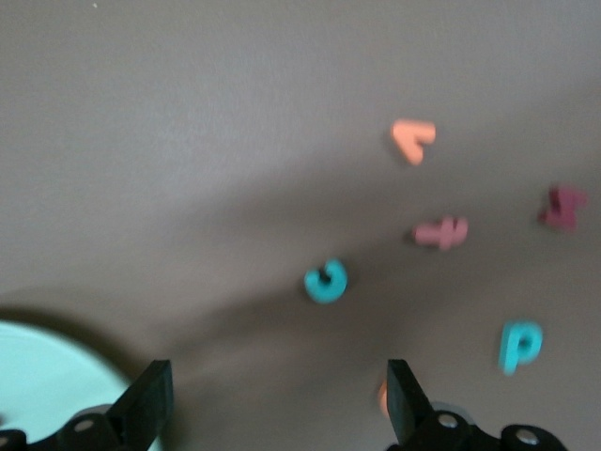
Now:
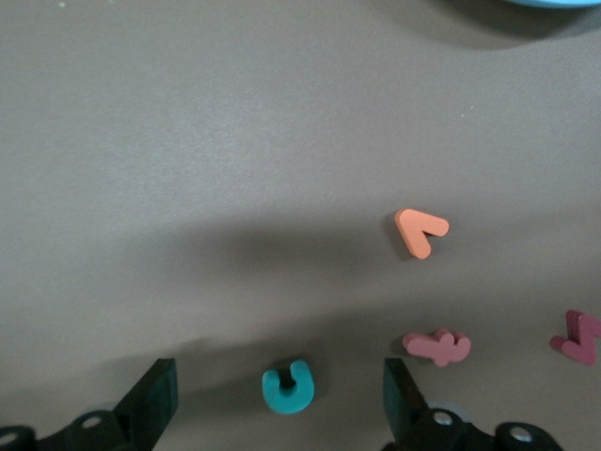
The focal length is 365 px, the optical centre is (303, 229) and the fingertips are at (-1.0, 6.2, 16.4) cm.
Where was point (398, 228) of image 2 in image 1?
[394, 141]
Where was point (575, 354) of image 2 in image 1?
[557, 225]
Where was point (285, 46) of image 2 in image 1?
[276, 4]
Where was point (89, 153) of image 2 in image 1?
[140, 124]
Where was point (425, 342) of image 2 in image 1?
[430, 229]
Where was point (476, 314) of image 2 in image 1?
[470, 202]
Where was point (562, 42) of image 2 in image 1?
out of view
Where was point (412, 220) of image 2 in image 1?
[404, 132]
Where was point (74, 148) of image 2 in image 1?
[128, 121]
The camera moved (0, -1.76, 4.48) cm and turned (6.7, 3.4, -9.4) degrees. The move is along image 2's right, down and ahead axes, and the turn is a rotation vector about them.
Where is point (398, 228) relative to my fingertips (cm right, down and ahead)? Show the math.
Same point in image 1: (394, 141)
Lens distortion: small
With the camera's turn undone = (394, 141) rotated by (-6.7, -3.4, 9.4) degrees = (379, 199)
Parallax in y = 199 - 228 = -29 px
Pixels from centre = 199 - 229 = -30 px
Depth = (focal length · move down - pixels from centre · move ahead) / parallax = (365 · (-1.76) - (-30) · 4.48) / (-29) = (-642.4 - (-134.4)) / (-29) = -508 / (-29) = 17.5 cm
Right of the camera = (x - centre x) · depth / focal length = (398 - 303) · 17.5 / 365 = 4.6 cm
Down from the camera = (y - centre y) · depth / focal length = (228 - 229) · 17.5 / 365 = 0.0 cm
Offset = (right, down, depth) - fingertips = (4.6, 0.0, 17.5) - (-1.0, 6.2, 16.4) = (5.6, -6.2, 1.1) cm
Between the fingers? no
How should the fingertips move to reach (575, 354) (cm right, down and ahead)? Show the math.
Same point in image 1: (557, 225)
Lens distortion: small
With the camera's turn undone = (557, 225) rotated by (-6.7, -3.4, 9.4) degrees = (523, 306)
Parallax in x = 523 - 575 = -52 px
Pixels from centre = 523 - 303 = 220 px
Depth = (focal length · move right - pixels from centre · move ahead) / parallax = (365 · 0 - 220 · 4.48) / (-52) = (0 - 985.6) / (-52) = -985.6 / (-52) = 19.0 cm
Right of the camera ≈ 14.3 cm
Down from the camera ≈ 6.6 cm
Offset = (right, down, depth) - fingertips = (14.3, 6.6, 19.0) - (-1.0, 6.2, 16.4) = (15.3, 0.4, 2.6) cm
Between the fingers? no
